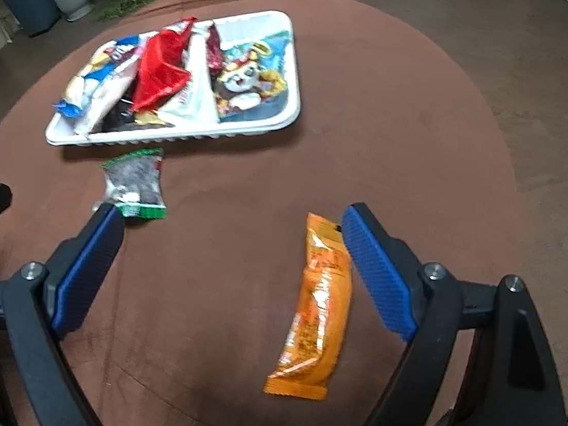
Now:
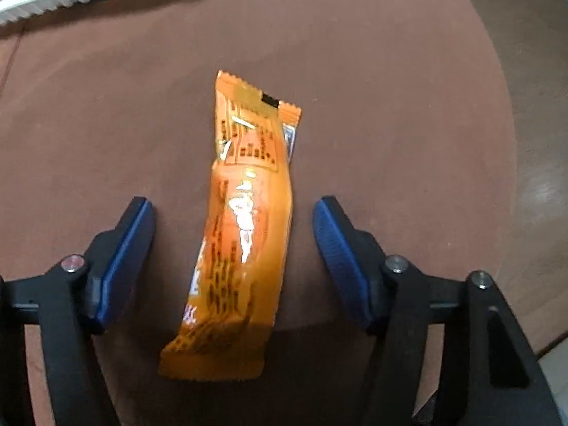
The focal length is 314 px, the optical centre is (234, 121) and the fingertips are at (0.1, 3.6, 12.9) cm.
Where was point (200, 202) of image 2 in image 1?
[293, 292]
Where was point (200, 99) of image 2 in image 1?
[295, 228]
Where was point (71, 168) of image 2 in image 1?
[204, 271]
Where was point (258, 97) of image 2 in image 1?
[333, 228]
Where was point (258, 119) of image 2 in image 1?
[333, 244]
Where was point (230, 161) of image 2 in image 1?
[316, 270]
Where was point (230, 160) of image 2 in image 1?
[316, 269]
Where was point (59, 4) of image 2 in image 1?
[178, 139]
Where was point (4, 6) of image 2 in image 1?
[133, 137]
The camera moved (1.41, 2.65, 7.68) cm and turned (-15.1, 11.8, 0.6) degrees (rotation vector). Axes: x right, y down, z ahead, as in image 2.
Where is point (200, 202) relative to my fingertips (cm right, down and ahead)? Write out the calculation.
Same point in image 1: (293, 292)
Lens distortion: too large to triangulate
Depth ≈ 12.3 cm
Right of the camera = (x − centre x) × depth / focal length = (200 − 234) × 12.3 / 314 = -1.3 cm
Down from the camera = (y − centre y) × depth / focal length = (202 − 121) × 12.3 / 314 = 3.2 cm
From the fingertips = (right, down, depth) − fingertips = (-1.3, 3.2, 12.3) − (0.1, 3.6, 12.9) = (-1.4, -0.4, -0.6) cm
If I closed now, would that point be between the fingertips? yes
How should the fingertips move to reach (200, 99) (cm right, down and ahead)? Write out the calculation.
Same point in image 1: (295, 228)
Lens distortion: too large to triangulate
Depth ≈ 14.5 cm
Right of the camera = (x − centre x) × depth / focal length = (200 − 234) × 14.5 / 314 = -1.6 cm
Down from the camera = (y − centre y) × depth / focal length = (99 − 121) × 14.5 / 314 = -1.0 cm
From the fingertips = (right, down, depth) − fingertips = (-1.6, -1.0, 14.5) − (0.1, 3.6, 12.9) = (-1.7, -4.6, 1.6) cm
If I closed now, would that point be between the fingertips? no
